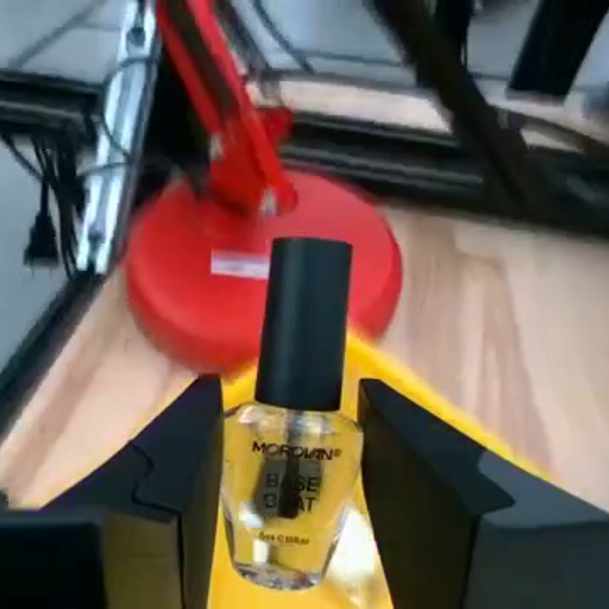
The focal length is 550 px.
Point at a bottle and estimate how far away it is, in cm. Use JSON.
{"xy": [293, 442], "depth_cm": 8.2}
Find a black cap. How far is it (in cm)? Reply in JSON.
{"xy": [303, 329], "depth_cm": 8.8}
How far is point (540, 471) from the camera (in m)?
0.226
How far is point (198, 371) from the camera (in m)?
0.258
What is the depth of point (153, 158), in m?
0.296
